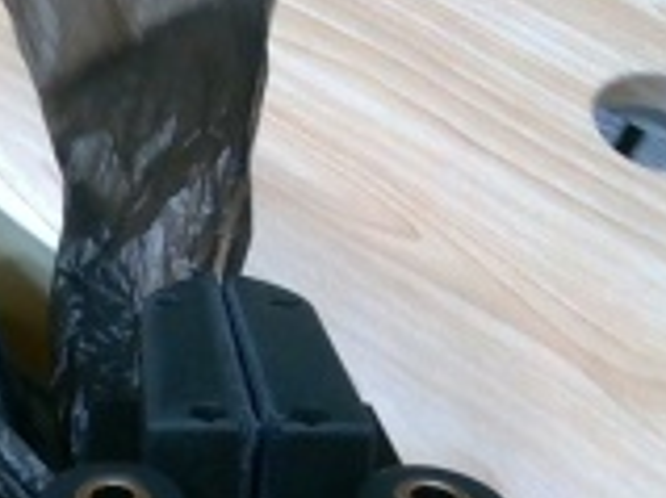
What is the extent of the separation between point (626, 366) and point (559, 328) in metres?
0.02

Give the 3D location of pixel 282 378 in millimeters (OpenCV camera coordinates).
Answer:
(-5, 13, 89)

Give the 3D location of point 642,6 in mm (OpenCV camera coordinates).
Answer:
(122, -98, 416)

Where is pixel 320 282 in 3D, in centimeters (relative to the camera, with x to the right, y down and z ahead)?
(-0.5, 1.2, 31.6)

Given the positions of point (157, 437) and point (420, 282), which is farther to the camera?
point (420, 282)

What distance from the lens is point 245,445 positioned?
8.0 centimetres

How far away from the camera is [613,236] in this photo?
344 millimetres

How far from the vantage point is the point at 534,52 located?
393 millimetres

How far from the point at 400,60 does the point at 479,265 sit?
0.10m

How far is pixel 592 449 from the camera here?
295 millimetres

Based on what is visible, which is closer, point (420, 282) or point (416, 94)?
point (420, 282)

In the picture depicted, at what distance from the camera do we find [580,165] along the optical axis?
36.1cm

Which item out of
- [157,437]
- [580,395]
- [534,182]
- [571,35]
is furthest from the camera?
[571,35]

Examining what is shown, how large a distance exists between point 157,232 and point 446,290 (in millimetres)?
177

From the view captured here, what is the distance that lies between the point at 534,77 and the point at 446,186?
0.224ft

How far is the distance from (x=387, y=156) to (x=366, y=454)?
0.904 feet

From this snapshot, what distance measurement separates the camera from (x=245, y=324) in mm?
107

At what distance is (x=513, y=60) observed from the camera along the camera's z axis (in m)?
0.39

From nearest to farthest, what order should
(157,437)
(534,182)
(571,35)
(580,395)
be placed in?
(157,437) → (580,395) → (534,182) → (571,35)

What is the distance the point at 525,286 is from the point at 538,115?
80 millimetres

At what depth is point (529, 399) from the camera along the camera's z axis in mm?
302

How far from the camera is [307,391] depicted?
0.09m
